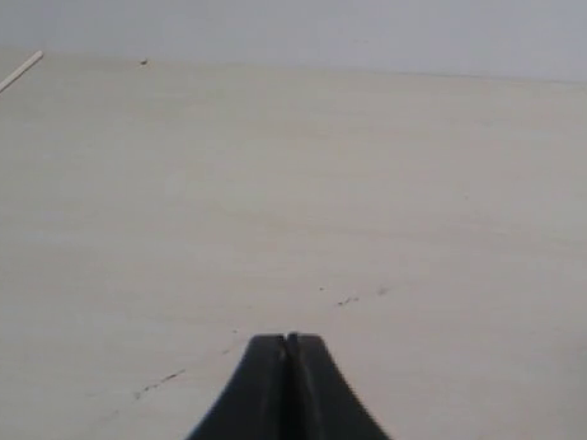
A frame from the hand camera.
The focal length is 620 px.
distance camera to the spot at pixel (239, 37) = 0.660 meters
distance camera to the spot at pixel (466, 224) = 0.443 meters
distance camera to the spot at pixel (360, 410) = 0.090 meters
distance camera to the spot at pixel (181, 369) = 0.336 meters
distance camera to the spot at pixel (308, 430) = 0.084 meters
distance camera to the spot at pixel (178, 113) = 0.584 meters
